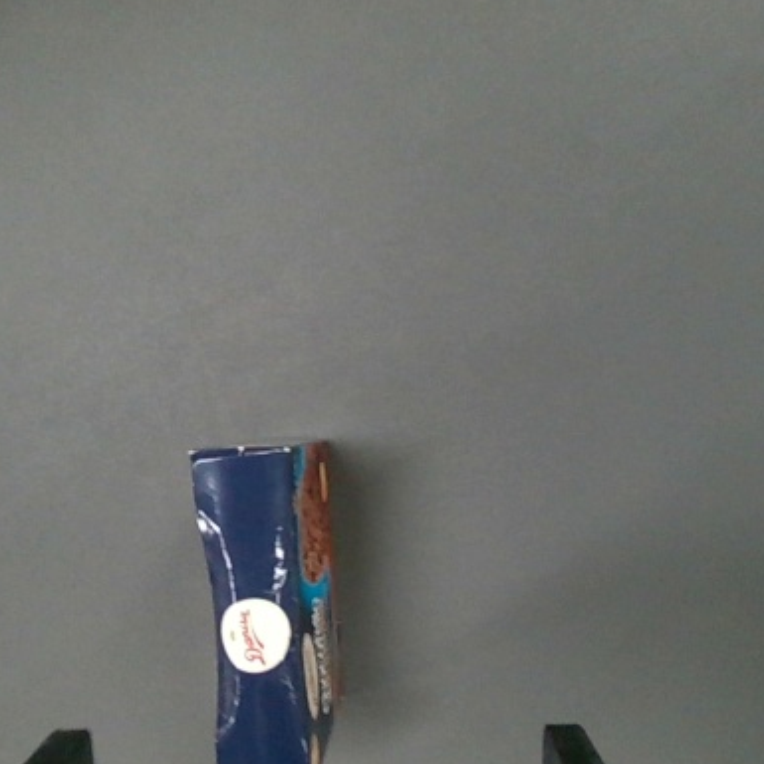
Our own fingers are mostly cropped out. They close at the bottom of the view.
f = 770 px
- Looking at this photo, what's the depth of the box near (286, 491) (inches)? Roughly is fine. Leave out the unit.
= 11
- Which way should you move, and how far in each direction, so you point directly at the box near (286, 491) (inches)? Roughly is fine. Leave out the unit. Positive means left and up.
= (1, 1)
